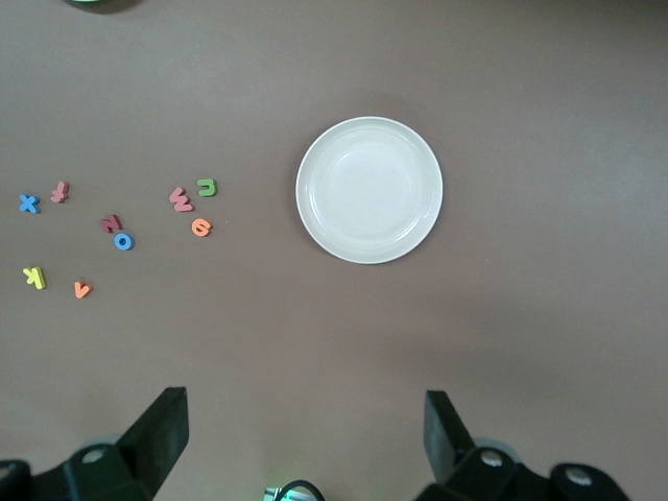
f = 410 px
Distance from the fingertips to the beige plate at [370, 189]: 43.2 centimetres.
